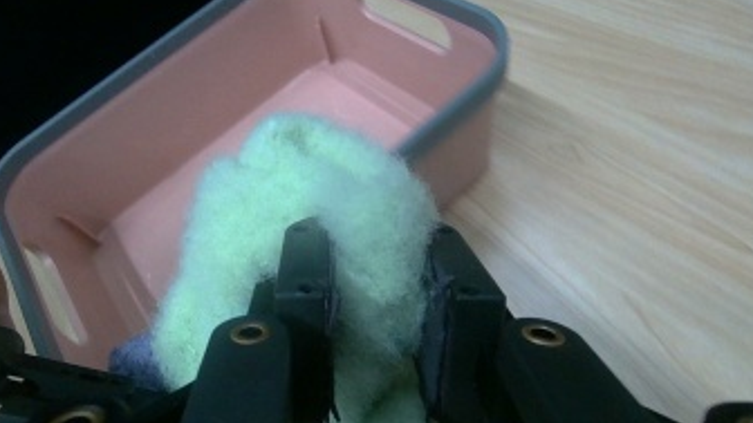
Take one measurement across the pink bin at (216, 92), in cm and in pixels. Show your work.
Physical span ≈ 28.1 cm
Edge pixels: (1, 253), (497, 18)
Span in the image = √((497 - 1)² + (253 - 18)²) = 549 px
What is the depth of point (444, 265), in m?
0.08
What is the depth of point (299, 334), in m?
0.07
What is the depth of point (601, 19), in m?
0.34
